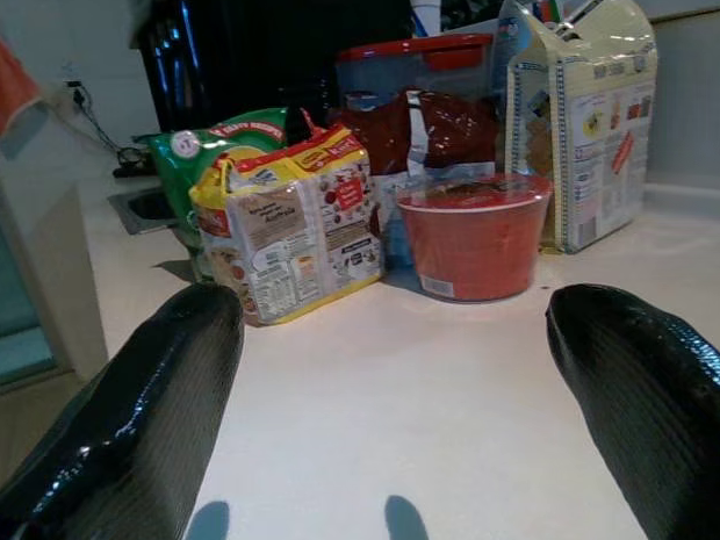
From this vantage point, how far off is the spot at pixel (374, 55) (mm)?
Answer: 484 mm
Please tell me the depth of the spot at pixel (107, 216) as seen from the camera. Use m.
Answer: 0.897 m
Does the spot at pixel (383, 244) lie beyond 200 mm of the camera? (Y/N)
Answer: Y
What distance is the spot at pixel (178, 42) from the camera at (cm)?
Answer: 48.1 cm
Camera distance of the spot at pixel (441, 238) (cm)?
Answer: 36.7 cm
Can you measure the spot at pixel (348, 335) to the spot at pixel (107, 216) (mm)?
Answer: 733 mm
